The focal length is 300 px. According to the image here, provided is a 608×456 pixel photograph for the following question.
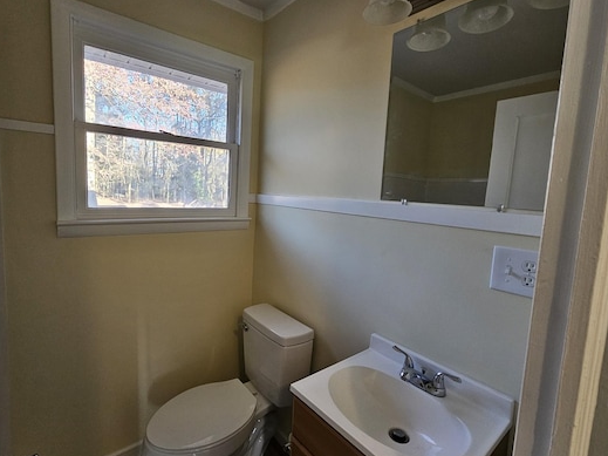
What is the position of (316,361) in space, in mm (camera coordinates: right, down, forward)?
(57, 647, 1497)

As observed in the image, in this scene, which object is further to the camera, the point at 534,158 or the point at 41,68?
the point at 41,68

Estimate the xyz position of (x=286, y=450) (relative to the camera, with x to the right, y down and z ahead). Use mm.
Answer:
(-100, 1176, 1633)

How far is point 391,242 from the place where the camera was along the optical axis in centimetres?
118

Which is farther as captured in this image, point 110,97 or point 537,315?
point 110,97

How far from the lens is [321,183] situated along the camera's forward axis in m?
1.45

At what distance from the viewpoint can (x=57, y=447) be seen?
1337 millimetres

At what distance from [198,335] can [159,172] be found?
0.91 meters

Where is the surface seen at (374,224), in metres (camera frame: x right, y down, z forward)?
(0.28, -0.02, 1.23)

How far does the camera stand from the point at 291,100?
1.57 m

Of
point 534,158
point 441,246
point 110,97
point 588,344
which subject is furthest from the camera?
point 110,97

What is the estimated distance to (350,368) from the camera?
1.13m

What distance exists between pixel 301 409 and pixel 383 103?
112 centimetres

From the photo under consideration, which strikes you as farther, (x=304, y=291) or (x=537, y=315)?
(x=304, y=291)

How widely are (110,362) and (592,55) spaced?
185 centimetres

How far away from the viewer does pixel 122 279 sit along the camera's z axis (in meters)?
1.41

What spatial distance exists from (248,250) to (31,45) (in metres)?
1.34

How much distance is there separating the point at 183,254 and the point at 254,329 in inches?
21.4

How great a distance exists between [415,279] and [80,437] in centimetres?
168

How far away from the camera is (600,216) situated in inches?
13.1

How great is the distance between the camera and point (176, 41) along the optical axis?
142 centimetres

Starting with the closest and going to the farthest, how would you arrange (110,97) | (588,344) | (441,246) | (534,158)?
1. (588,344)
2. (534,158)
3. (441,246)
4. (110,97)

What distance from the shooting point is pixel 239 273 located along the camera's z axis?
6.02ft
